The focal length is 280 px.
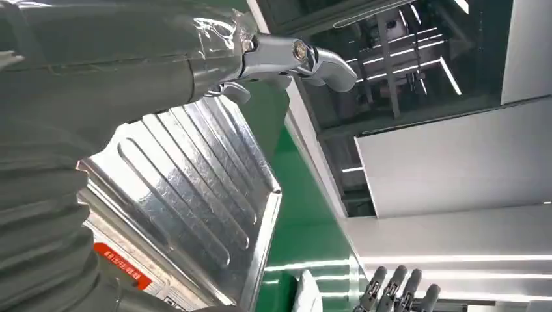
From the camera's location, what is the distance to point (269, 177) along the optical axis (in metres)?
0.460

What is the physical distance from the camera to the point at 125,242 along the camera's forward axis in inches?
8.63

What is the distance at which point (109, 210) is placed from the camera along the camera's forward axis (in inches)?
8.18

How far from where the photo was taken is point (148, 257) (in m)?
0.234
